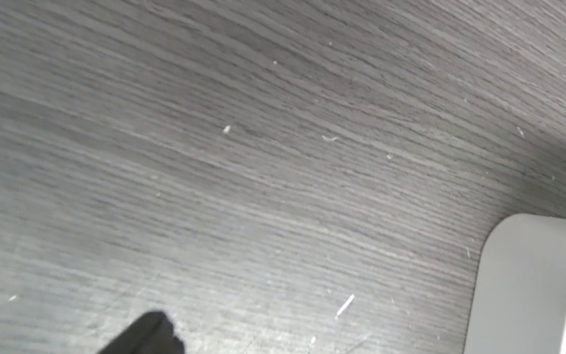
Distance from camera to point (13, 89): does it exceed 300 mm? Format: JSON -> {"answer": false}
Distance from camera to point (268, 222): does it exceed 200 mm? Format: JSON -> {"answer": false}
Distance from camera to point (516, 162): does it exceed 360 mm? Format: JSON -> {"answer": false}
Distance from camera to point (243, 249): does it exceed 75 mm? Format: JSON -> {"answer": true}
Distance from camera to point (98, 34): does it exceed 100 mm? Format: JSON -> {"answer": true}
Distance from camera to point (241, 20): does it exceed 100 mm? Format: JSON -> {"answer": true}
